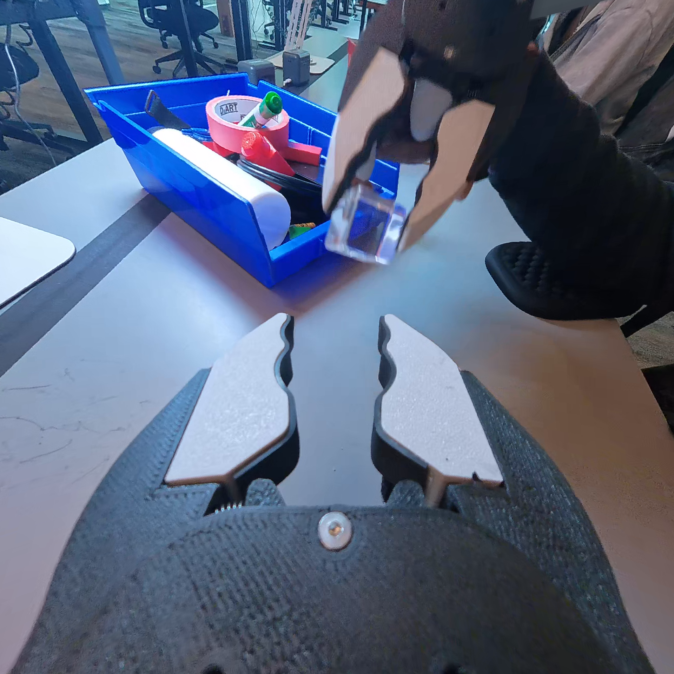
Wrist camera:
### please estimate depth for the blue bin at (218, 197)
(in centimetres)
Roughly 24.1 cm.

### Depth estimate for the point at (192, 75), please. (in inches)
Roughly 97.5 in.

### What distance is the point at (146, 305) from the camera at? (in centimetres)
Roughly 27.4 cm.

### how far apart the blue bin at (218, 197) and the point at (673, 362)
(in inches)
Roughly 78.5 in.

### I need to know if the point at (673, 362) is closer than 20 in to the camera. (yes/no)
No.

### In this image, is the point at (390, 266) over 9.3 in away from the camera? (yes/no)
Yes.

